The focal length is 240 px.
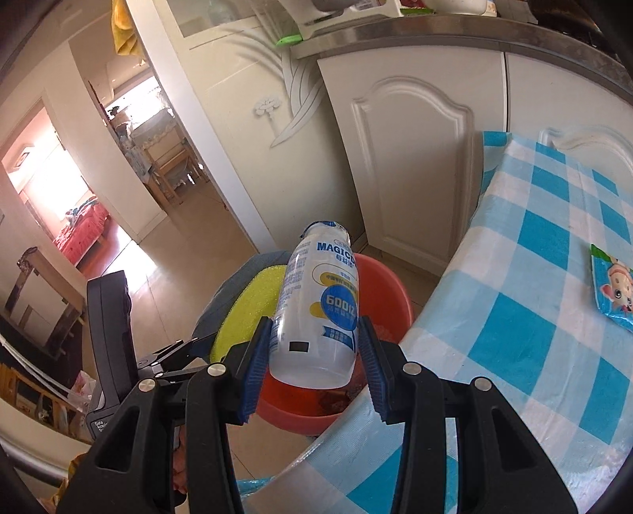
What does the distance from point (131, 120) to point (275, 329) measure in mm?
2894

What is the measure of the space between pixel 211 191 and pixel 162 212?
0.611m

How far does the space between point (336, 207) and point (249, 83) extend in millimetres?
486

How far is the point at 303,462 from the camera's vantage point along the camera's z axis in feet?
0.358

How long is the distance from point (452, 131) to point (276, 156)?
0.419 meters

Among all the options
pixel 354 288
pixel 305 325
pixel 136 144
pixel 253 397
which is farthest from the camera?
pixel 136 144

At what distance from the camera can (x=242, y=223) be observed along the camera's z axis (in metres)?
0.551

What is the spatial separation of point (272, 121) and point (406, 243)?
20.20 inches

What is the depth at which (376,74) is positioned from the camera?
365 millimetres

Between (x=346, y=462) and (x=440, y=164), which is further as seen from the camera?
(x=440, y=164)

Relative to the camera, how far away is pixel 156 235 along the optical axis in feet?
6.125

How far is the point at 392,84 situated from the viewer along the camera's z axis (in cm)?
36.1

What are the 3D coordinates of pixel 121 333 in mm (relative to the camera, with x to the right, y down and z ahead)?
(-126, 46, 113)

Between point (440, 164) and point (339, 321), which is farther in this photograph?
point (440, 164)

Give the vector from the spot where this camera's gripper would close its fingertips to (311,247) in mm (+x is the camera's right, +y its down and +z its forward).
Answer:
(-5, -44, 7)

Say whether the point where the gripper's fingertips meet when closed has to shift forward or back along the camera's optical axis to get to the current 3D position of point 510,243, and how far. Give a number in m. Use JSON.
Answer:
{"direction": "forward", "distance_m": 0.028}

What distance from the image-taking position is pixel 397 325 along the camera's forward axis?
0.977 feet

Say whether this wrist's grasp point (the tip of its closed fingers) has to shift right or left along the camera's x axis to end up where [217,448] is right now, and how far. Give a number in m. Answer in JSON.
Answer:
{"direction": "left", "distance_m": 0.026}

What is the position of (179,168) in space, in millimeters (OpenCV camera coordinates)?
(-1395, -939, 2041)

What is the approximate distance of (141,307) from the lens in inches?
49.82

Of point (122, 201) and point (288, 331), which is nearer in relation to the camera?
point (288, 331)

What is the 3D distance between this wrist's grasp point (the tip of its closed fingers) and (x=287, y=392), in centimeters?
23.1

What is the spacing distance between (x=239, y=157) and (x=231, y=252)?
0.875m

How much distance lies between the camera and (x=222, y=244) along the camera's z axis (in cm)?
139.2

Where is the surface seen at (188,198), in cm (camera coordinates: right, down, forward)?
(-129.5, -62.7, 212.2)

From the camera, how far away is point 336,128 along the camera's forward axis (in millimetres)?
644

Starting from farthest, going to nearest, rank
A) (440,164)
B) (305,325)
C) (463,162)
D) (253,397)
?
(440,164) → (463,162) → (305,325) → (253,397)
